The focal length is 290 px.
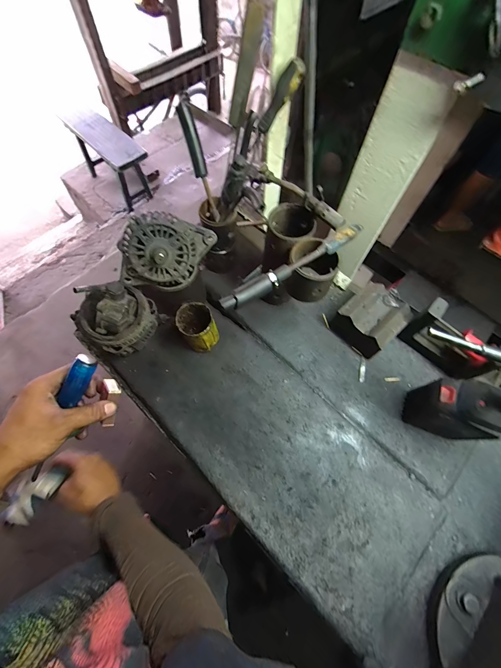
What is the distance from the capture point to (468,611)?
44.9 centimetres

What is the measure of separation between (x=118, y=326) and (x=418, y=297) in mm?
855

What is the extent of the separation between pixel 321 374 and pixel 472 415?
0.899 feet

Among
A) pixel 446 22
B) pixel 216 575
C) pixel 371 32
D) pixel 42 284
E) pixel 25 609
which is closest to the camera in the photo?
pixel 25 609

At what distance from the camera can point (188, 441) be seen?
592mm

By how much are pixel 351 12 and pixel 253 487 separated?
7.810 ft

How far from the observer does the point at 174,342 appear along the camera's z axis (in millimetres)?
694

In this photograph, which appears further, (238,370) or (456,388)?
(238,370)

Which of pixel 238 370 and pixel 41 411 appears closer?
pixel 41 411

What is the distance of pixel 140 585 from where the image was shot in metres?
0.361

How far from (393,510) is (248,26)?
834 mm

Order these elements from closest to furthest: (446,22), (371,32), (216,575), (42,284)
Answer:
(446,22)
(216,575)
(371,32)
(42,284)

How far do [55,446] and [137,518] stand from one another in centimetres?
18.9

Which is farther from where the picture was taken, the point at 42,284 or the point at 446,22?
the point at 42,284

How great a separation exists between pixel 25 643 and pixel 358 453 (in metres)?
0.538

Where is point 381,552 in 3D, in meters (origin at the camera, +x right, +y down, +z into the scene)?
(0.234, 0.390, 0.516)

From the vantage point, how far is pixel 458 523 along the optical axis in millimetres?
544

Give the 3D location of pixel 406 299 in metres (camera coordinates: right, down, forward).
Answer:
(0.488, -0.110, 0.908)

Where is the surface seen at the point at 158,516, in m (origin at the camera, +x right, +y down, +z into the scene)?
(-0.400, 0.794, 1.258)

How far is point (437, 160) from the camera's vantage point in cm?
81.2

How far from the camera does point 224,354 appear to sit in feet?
2.229

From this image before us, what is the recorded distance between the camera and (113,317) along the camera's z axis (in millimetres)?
547

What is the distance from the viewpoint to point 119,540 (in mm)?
406
